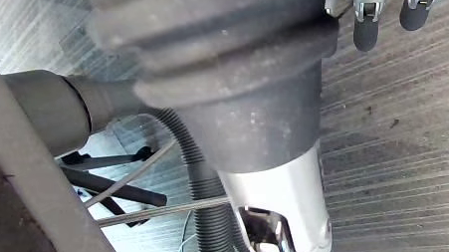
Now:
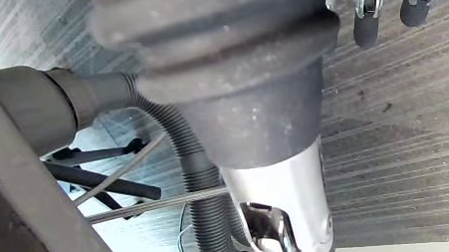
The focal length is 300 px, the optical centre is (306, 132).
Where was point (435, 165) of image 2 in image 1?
[441, 183]
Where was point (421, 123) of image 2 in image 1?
[428, 140]
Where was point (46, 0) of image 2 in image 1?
[67, 10]
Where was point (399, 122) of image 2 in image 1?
[406, 138]
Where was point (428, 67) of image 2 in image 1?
[436, 85]
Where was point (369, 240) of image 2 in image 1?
out of view
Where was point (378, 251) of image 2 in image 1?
out of view
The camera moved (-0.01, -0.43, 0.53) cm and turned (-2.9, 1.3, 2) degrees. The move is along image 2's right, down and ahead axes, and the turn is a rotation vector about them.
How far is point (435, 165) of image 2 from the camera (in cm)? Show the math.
Match in image 1: (441, 183)
Lens distortion: small
Without the rotation = (441, 183) rotated by (2.9, -1.3, -2) degrees = (433, 163)
Shift in x = 433 − 435 = -2 px, too small to triangulate
Depth by eye ≈ 68.2 cm
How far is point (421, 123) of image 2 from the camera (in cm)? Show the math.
Match in image 1: (428, 140)
Lens distortion: small
Without the rotation = (428, 140) rotated by (2.9, -1.3, -2) degrees = (420, 121)
Shift in y = 121 − 123 = -2 px, too small to triangulate
Depth by eye ≈ 65.2 cm
